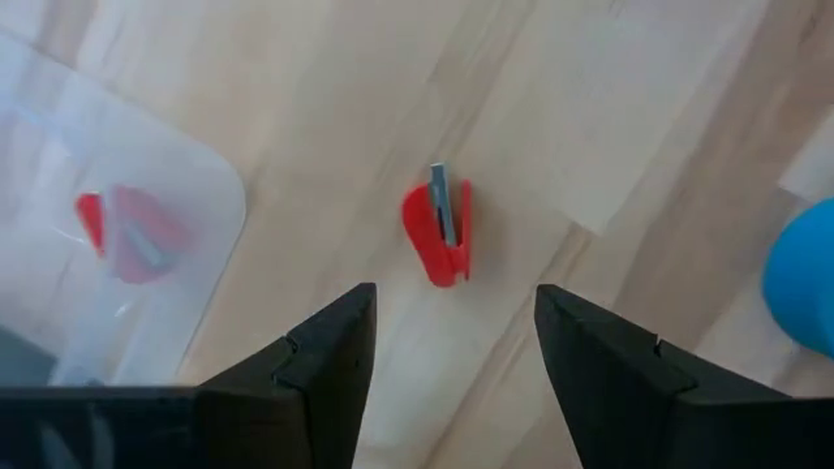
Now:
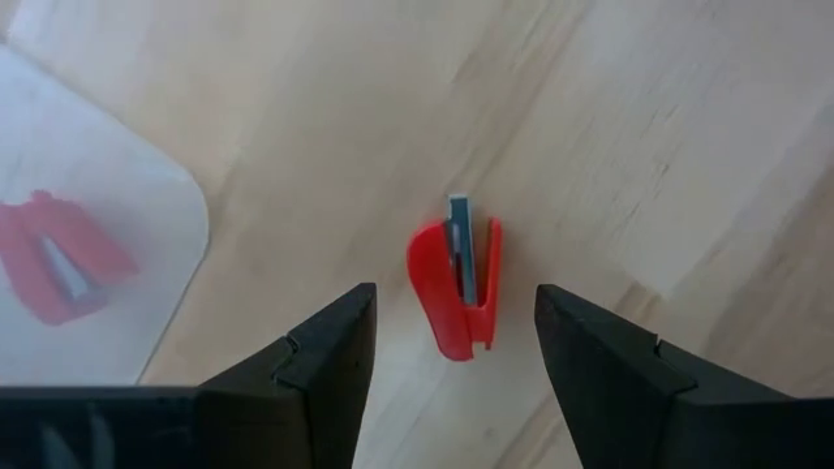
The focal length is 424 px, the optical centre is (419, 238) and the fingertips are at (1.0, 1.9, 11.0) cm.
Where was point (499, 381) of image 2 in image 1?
[477, 304]
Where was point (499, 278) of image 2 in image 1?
[471, 224]
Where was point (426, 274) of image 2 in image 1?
[416, 225]
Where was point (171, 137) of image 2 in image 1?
[213, 134]
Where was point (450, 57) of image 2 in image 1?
[425, 61]
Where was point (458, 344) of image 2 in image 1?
[443, 275]
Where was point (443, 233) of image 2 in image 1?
[427, 193]
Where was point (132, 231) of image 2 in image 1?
[187, 210]
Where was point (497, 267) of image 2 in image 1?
[469, 216]
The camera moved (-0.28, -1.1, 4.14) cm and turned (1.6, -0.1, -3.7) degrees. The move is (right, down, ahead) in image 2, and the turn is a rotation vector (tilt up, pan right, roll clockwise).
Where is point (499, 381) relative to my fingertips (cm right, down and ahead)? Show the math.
In image 1: (477, 304)
Lens distortion: small
Corrected for the turn = (477, 304) rotated by (-1.6, 0.1, 3.7) degrees = (473, 320)
Shift in y = 320 - 381 = -61 px
Pixels from centre = 320 - 238 = 82 px
Depth = (focal length * move down - pixels from centre * move ahead) / shift = (424 * (-1.1) - 82 * 4.14) / (-61) = (-466.4 - 339.48) / (-61) = -805.88 / (-61) = 13.2 cm
Right of the camera = (x - centre x) * depth / focal length = (499 - 419) * 13.2 / 424 = 2.5 cm
Down from the camera = (y - centre y) * depth / focal length = (381 - 238) * 13.2 / 424 = 4.5 cm
From the fingertips = (right, down, depth) - fingertips = (2.5, 4.5, 13.2) - (1.0, 1.9, 11.0) = (1.5, 2.6, 2.2) cm
Between the fingers? no
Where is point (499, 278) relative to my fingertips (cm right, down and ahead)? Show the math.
In image 1: (471, 224)
Lens distortion: small
Corrected for the turn = (471, 224) rotated by (-1.6, 0.1, 3.7) degrees = (472, 239)
Shift in y = 239 - 278 = -39 px
Pixels from centre = 239 - 238 = 1 px
Depth = (focal length * move down - pixels from centre * move ahead) / shift = (424 * (-1.1) - 1 * 4.14) / (-39) = (-466.4 - 4.14) / (-39) = -470.54 / (-39) = 12.1 cm
Right of the camera = (x - centre x) * depth / focal length = (499 - 419) * 12.1 / 424 = 2.3 cm
Down from the camera = (y - centre y) * depth / focal length = (278 - 238) * 12.1 / 424 = 1.1 cm
From the fingertips = (right, down, depth) - fingertips = (2.3, 1.1, 12.1) - (1.0, 1.9, 11.0) = (1.3, -0.8, 1.1) cm
Between the fingers? maybe
